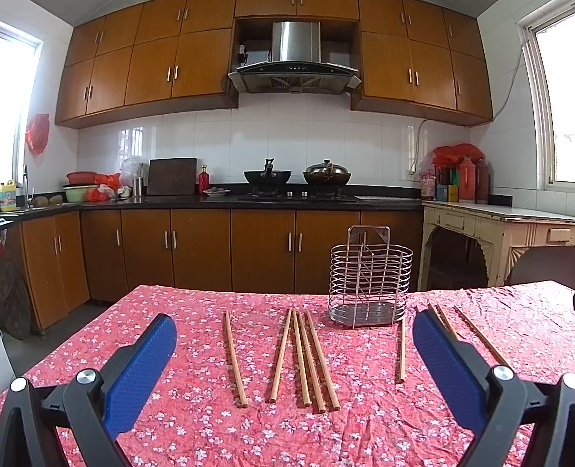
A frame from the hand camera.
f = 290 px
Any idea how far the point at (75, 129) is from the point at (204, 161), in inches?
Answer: 56.8 in
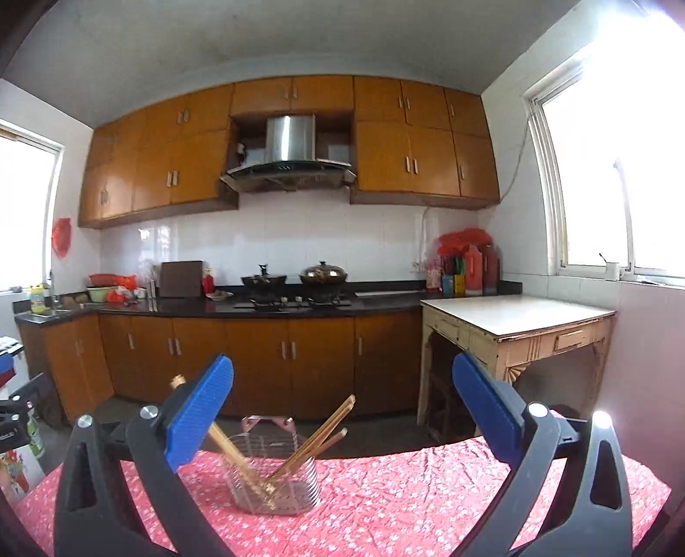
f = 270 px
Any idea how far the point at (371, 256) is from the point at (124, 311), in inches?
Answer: 74.6 in
